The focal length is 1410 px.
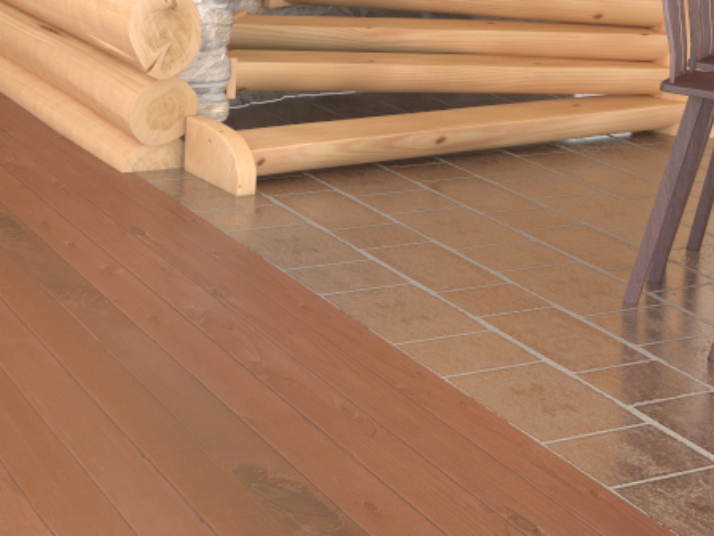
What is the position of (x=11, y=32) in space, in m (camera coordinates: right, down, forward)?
(-2.04, -1.39, 8.21)

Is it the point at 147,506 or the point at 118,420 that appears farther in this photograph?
the point at 118,420

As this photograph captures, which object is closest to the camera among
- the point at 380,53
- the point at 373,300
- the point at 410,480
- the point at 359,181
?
the point at 410,480

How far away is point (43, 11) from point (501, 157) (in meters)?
2.60

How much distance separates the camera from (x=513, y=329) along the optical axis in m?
5.20

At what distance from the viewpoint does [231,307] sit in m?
5.19

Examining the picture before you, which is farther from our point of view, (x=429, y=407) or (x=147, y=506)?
(x=429, y=407)

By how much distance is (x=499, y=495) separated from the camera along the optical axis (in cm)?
398

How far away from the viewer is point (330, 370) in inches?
185

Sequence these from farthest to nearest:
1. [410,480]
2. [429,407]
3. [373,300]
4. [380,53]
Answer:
[380,53]
[373,300]
[429,407]
[410,480]

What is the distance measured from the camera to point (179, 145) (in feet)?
22.7

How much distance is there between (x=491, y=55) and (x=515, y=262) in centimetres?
247

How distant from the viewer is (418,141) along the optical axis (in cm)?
720

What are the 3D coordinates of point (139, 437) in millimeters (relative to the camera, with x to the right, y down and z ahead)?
(-638, 499, 4109)

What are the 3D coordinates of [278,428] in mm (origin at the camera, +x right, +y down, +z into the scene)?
(-238, 482, 4255)

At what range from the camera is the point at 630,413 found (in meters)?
4.58

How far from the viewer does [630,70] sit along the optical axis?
8.10m

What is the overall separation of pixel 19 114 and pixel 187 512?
4578 millimetres

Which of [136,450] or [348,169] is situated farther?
[348,169]

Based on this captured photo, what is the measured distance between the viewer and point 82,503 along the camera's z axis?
3711 mm

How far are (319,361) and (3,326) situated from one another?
111cm

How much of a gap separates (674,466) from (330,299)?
1570 millimetres

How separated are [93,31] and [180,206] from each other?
1229 mm
